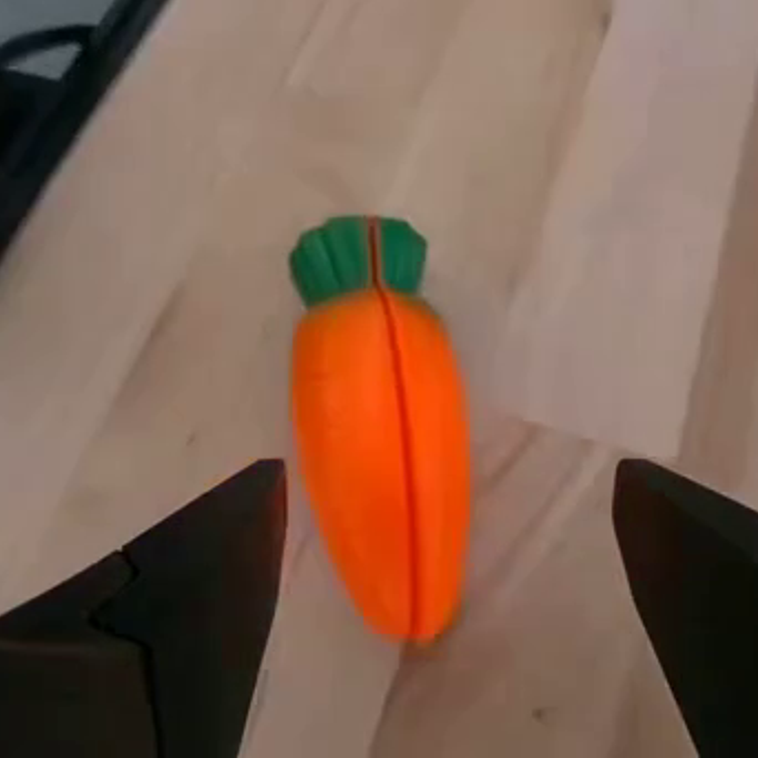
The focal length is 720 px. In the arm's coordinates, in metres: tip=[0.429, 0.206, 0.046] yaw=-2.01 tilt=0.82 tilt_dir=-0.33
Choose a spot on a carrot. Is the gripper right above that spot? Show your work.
Carrot: at (382, 482)
Where the gripper would land: (468, 534)
Offset right in the picture ≈ -0.015 m
Offset up in the picture ≈ 0.007 m
Picture right, in the arm's axes = (cos(yaw), sin(yaw)) = (cos(-2.01), sin(-2.01)) = (-0.425, -0.905)
Picture up, in the arm's axes = (-sin(yaw), cos(yaw)) = (0.905, -0.425)
Move = offset right × picture right + offset up × picture up = -0.015 × (-0.425, -0.905) + 0.007 × (0.905, -0.425) = (0.013, 0.011) m
New position = tip + move = (0.429, 0.206) + (0.013, 0.011) = (0.442, 0.217) m
Distance to move = √(0.013² + 0.011²) = 0.017 m
Lined up (within 0.02 m)? 0.017 < 0.02, so yes
